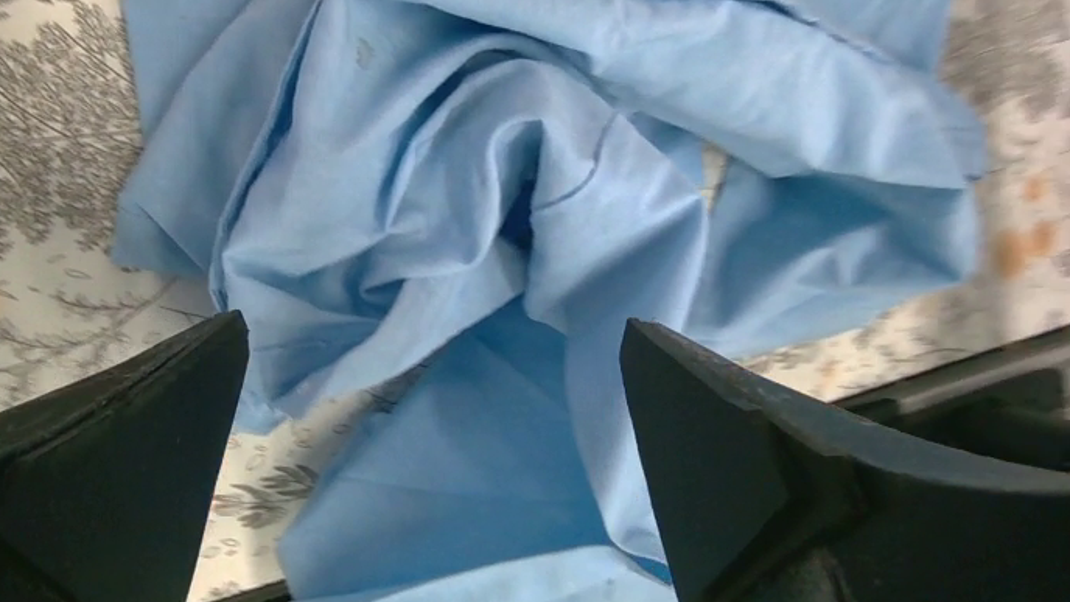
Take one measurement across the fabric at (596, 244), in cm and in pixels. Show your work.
Real span: about 38.4 cm
Opposite edges: (117, 244), (975, 244)
Apparent span = 975 - 117 = 858 px
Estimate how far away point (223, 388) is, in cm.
13.5
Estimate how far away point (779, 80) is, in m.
0.26
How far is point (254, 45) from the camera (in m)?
0.26
